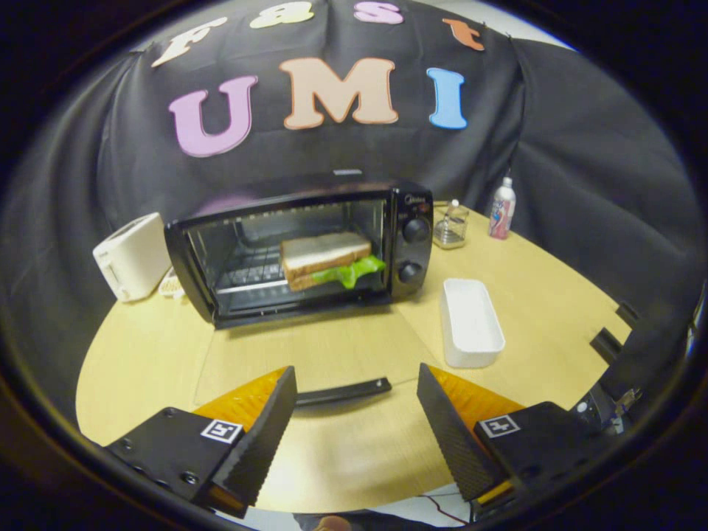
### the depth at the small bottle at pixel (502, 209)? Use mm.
509 mm.

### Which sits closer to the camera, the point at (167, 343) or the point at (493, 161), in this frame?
The point at (167, 343).

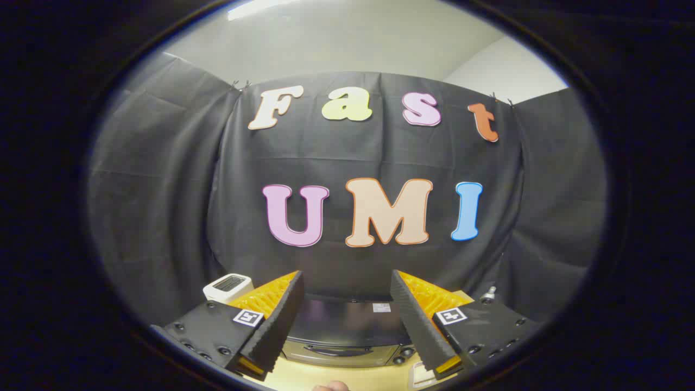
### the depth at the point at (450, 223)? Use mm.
680 mm.

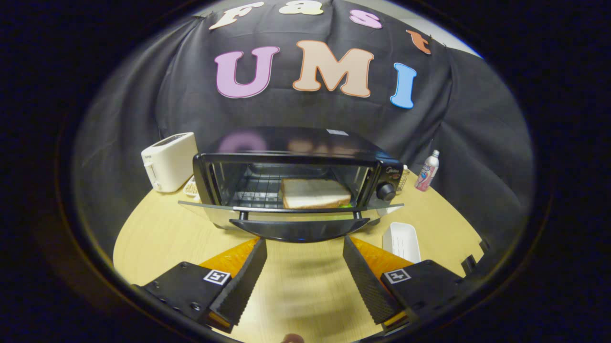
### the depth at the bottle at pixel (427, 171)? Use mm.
458 mm.

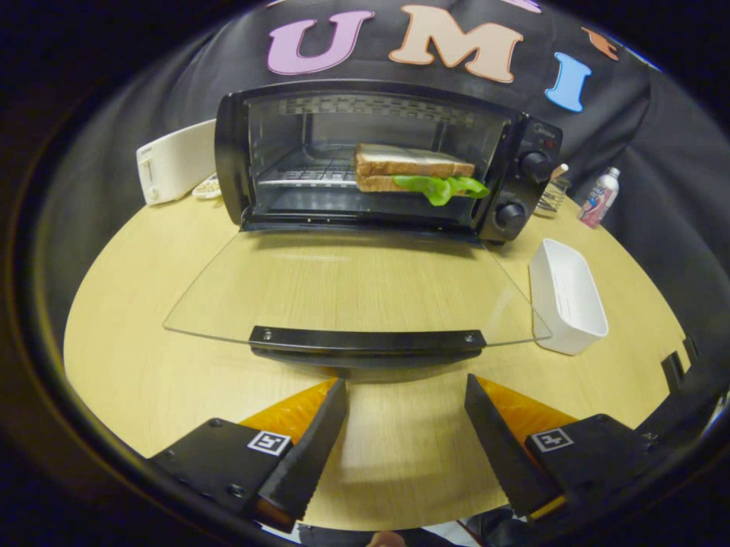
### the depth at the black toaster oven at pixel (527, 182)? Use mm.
191 mm.

